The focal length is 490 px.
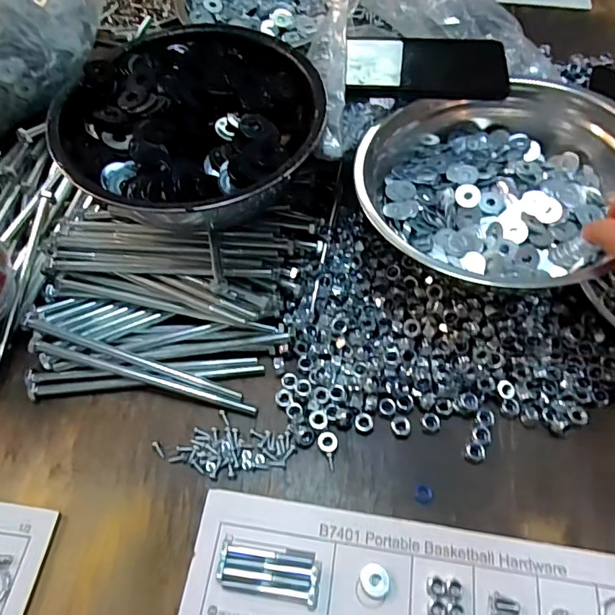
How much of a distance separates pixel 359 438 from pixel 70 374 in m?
0.276

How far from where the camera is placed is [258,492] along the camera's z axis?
412 mm

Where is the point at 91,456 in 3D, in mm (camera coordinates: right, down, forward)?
(-188, 130, 429)

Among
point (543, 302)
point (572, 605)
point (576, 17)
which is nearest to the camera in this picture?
point (572, 605)

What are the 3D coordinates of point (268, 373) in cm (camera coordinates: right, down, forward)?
(-3.6, 6.2, 46.3)

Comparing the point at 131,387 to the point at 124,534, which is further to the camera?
the point at 131,387

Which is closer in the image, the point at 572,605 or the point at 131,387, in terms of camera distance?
the point at 572,605

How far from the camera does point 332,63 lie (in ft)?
1.557

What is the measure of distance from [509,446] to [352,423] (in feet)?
0.449

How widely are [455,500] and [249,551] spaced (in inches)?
6.72

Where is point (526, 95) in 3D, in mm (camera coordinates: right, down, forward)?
(208, -202, 470)

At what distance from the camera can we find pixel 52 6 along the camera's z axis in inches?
23.37

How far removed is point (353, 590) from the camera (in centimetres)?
36.9

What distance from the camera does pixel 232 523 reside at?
1.293 ft

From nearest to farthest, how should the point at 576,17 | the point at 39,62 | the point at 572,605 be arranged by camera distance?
the point at 572,605 < the point at 39,62 < the point at 576,17

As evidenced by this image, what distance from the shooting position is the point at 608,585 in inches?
14.49

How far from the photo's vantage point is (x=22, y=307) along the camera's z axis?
486 mm

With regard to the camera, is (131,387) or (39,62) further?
(39,62)

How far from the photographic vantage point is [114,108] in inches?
17.84

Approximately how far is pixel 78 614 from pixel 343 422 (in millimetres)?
250

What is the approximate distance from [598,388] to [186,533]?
14.76 inches

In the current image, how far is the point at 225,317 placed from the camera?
44.9 centimetres

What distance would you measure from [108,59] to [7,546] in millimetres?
446
